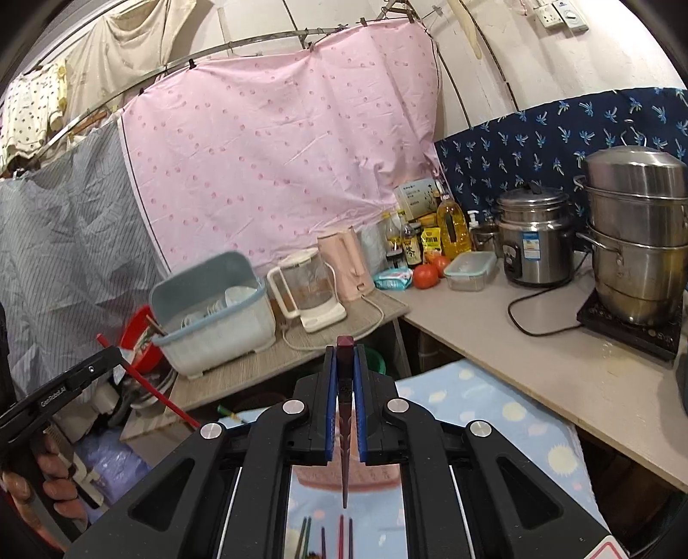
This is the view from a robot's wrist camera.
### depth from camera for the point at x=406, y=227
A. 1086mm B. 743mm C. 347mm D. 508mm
A

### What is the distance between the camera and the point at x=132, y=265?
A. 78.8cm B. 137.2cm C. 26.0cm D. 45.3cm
A

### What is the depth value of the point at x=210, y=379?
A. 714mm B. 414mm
A

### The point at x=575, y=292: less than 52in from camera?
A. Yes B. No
A

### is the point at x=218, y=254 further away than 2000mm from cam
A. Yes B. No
B

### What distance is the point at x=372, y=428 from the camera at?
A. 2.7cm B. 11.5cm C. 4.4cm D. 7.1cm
D

